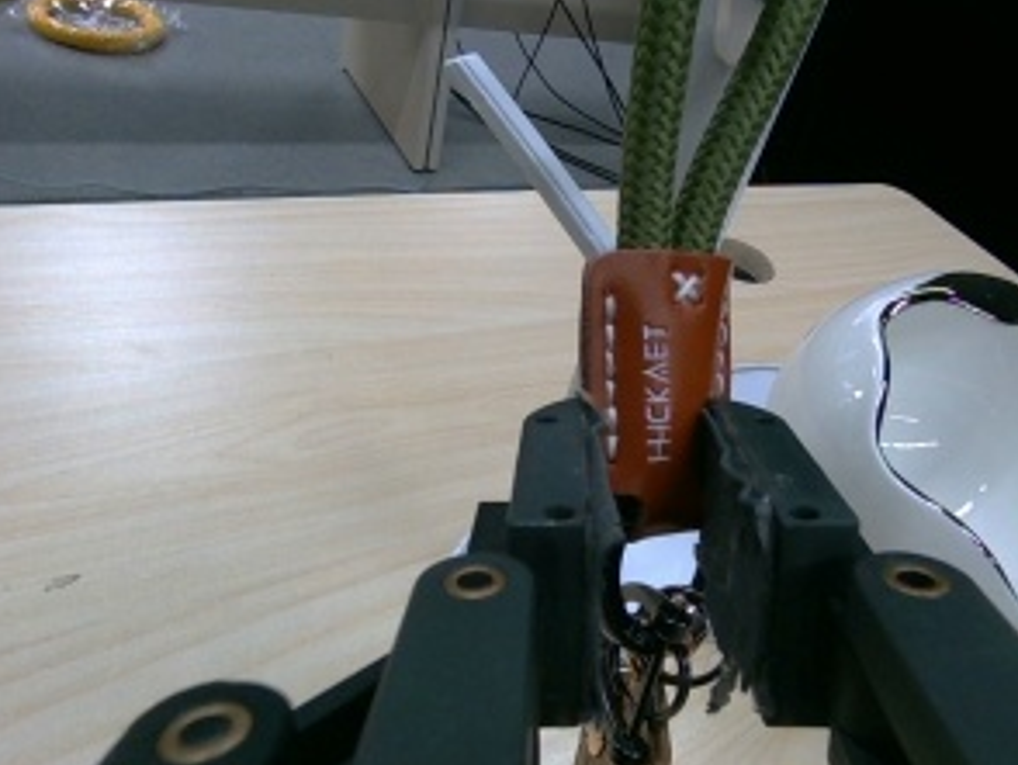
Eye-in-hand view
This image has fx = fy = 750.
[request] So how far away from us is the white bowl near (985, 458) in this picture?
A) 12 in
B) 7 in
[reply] A) 12 in
